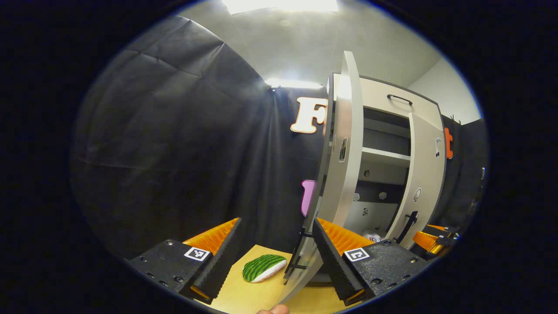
Is pixel 267,191 nearer the camera than pixel 319,184, or is it the reverse?
pixel 319,184
Need depth of pixel 333,89 from the camera.
37.4 centimetres
Camera-to-pixel 358,216 range?
55.6 centimetres
Measure how far pixel 284,177 and pixel 267,191 are from each other.
16.4 centimetres
the depth at pixel 192,82?
31.5 centimetres
How far from the camera would you say pixel 284,177 is?
95.3 centimetres
So how far away from us is pixel 305,138 in this picture?
92.6 centimetres
